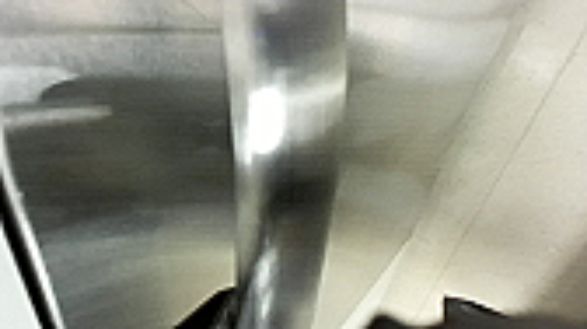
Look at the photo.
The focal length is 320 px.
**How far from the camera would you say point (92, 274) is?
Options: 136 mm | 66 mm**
136 mm

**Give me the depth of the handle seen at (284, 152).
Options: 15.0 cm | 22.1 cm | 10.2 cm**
10.2 cm

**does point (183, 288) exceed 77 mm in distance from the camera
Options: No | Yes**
Yes

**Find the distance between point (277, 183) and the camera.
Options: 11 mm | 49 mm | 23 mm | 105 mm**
105 mm

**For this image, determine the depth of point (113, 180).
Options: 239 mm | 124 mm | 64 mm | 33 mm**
124 mm

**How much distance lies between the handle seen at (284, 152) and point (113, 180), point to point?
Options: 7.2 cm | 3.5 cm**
7.2 cm

